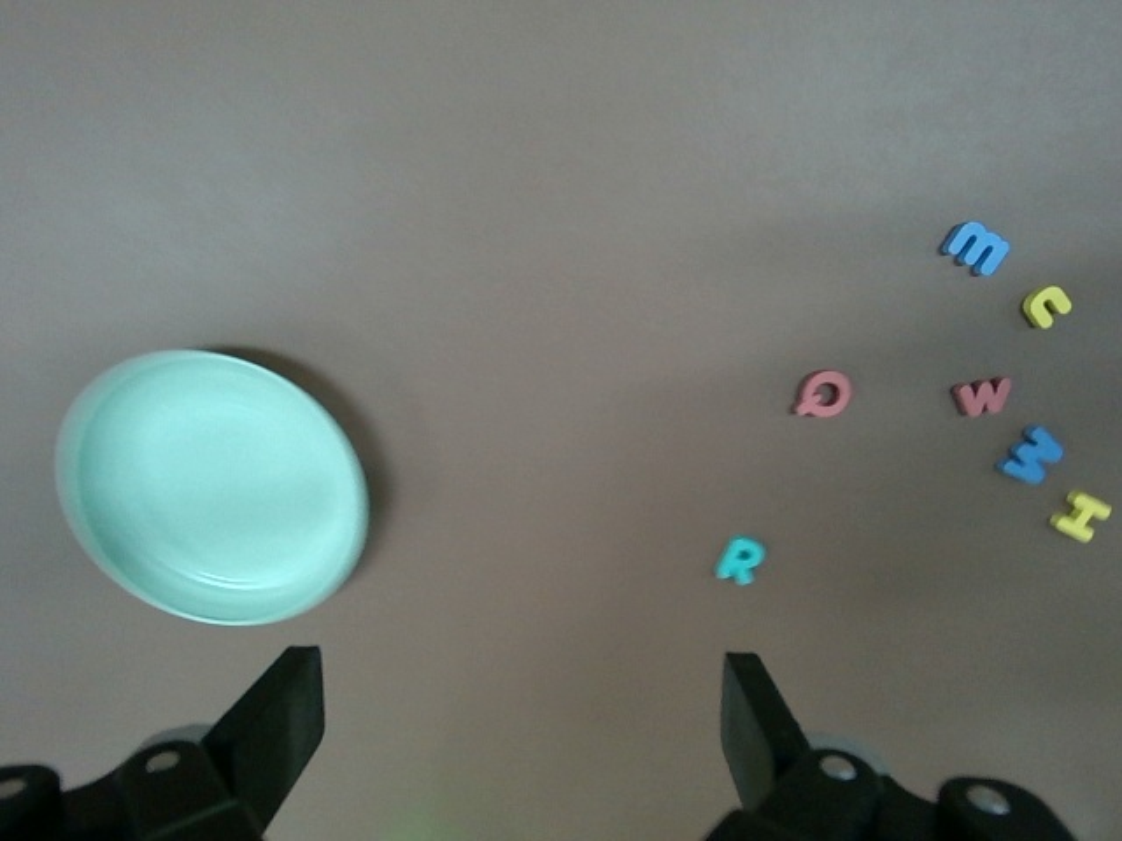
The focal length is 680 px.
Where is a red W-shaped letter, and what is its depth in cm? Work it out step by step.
Position in the image: (987, 395)
Edge pixels: (957, 402), (1009, 392)
Apparent span = √((1009 - 957)² + (402 - 392)²) = 53 px
Actual span ≈ 3.6 cm
Distance from the camera = focal length × actual span / apparent span = 680 × 3.6 / 53 = 46.2 cm
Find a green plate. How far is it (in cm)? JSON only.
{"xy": [213, 489], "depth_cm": 47.7}
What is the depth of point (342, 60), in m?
0.401
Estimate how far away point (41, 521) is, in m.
0.485
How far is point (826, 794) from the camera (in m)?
0.098
